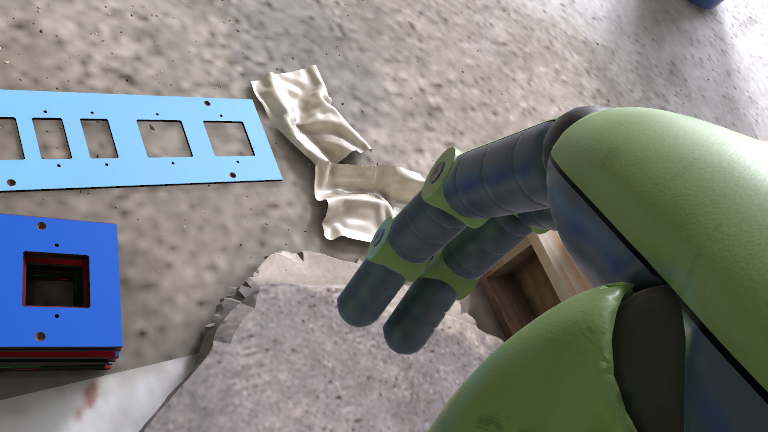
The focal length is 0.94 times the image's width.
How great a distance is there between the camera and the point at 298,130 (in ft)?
2.08

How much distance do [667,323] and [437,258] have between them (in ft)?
0.45

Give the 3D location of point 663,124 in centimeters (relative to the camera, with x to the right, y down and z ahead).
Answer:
(4.0, -1.3, 10.4)

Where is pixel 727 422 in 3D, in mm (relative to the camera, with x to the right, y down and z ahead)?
(31, 18, 65)

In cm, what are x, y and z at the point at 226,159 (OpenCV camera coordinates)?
(-12.4, -4.5, 57.2)

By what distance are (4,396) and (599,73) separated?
33.60 inches

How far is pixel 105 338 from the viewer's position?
0.41 meters

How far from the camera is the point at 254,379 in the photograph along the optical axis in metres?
0.44

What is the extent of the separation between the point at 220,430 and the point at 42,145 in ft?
0.77

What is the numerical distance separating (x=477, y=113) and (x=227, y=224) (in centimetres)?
35.9

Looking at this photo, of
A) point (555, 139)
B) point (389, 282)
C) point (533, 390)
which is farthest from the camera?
point (389, 282)

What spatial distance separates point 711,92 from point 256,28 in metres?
0.84

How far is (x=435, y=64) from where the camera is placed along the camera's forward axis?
2.645 feet

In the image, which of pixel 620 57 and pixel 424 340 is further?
pixel 620 57

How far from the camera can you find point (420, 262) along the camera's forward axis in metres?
0.20

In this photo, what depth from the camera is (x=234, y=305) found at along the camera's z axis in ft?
1.59

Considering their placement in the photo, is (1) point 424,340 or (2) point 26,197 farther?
(2) point 26,197

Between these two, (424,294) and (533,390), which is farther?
(424,294)

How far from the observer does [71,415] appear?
1.358 ft

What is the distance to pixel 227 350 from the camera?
17.45 inches

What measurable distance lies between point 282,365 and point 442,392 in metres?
0.12

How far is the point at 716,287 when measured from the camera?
0.07 m

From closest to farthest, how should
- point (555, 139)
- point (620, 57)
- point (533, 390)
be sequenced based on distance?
1. point (533, 390)
2. point (555, 139)
3. point (620, 57)
